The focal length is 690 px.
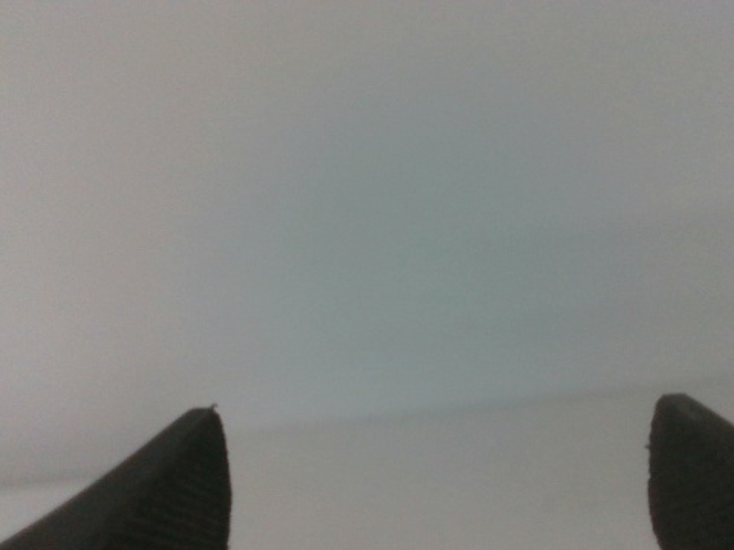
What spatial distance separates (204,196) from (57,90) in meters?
0.145

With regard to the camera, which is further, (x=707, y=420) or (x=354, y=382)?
(x=354, y=382)

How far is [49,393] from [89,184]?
210mm

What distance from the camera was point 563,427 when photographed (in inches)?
25.45

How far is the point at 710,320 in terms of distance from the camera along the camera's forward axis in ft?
2.165

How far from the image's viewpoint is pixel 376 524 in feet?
1.761

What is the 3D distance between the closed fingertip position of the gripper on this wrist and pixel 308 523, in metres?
0.465

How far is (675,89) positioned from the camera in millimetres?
597

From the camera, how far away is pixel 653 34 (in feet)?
1.911

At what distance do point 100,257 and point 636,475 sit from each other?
0.506 m

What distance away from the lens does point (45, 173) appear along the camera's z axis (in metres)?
0.627

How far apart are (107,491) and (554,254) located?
0.590 m

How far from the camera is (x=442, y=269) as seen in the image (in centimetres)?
64.9

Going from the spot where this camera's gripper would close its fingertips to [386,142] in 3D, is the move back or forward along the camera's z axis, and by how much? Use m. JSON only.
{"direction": "forward", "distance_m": 0.496}

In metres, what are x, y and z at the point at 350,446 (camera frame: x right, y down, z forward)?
(-0.015, 0.164, 0.661)

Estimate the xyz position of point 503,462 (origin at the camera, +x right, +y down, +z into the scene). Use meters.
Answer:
(0.120, 0.165, 0.603)

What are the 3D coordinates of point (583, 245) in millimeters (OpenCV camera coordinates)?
(203, -28, 639)

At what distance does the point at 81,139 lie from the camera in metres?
0.618

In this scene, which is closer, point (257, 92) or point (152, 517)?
point (152, 517)

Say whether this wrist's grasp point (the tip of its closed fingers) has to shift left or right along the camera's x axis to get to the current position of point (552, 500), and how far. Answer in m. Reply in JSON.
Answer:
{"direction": "right", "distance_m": 0.135}

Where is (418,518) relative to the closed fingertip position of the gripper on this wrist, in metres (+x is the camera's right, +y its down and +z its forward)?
(0.027, 0.158, 0.418)

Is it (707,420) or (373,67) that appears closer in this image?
(707,420)

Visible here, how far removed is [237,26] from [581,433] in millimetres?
470

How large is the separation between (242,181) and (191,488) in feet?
1.774

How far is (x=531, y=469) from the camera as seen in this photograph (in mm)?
588
